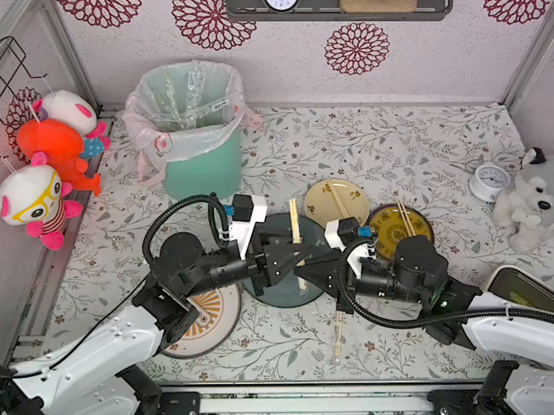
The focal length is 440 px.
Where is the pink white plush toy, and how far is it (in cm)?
(63, 106), 95.4 cm
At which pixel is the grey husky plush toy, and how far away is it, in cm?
(531, 210), 86.3 cm
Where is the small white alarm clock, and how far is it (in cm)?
(489, 179), 103.6 cm
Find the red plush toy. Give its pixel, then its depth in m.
(60, 141), 0.910 m
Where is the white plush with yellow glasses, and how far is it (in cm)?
(34, 197), 80.2 cm
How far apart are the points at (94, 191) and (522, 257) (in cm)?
99.1
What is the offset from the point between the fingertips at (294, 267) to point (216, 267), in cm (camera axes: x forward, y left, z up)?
-6.3, 11.8, 1.7
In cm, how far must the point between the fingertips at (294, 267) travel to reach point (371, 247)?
13.6
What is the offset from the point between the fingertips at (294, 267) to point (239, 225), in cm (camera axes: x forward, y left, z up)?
-7.8, 8.3, 8.1
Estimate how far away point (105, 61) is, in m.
1.162
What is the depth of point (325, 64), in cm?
119.0
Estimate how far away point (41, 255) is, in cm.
100.5
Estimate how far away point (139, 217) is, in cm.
101.4
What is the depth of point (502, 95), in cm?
126.3
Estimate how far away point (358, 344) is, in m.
0.833
